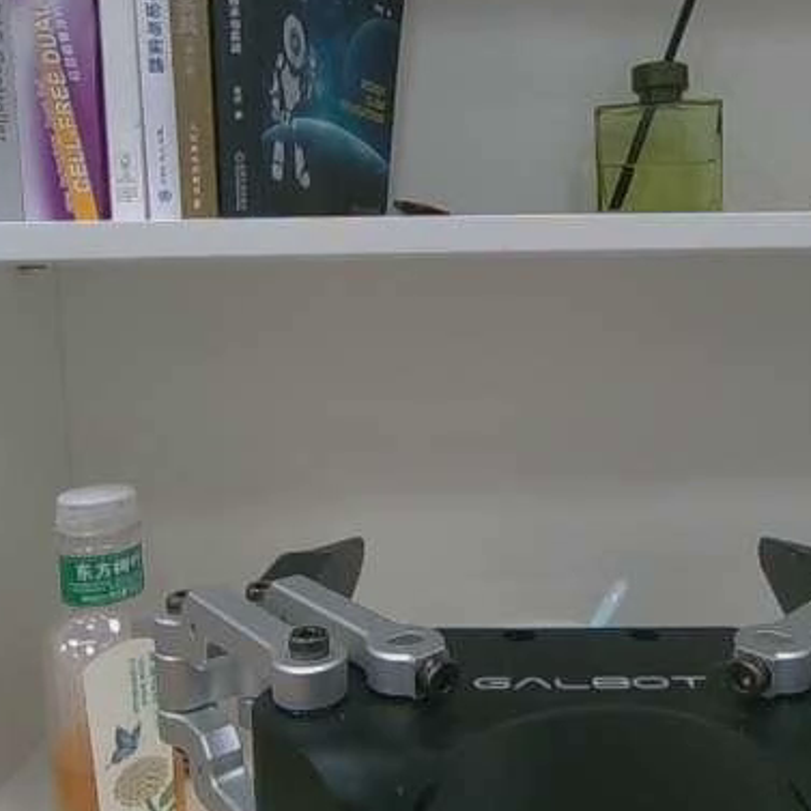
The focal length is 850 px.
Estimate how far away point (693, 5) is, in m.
0.589
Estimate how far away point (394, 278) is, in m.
0.638
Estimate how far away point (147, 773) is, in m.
0.454
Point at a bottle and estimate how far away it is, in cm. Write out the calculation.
Pixel: (676, 175)
Edges: (596, 136), (721, 136)
Apparent size = 721 − 596 = 125 px
Real size ≈ 8.7 cm
Depth = focal length × real size ÷ apparent size = 850 × 8.7 ÷ 125 = 59.2 cm
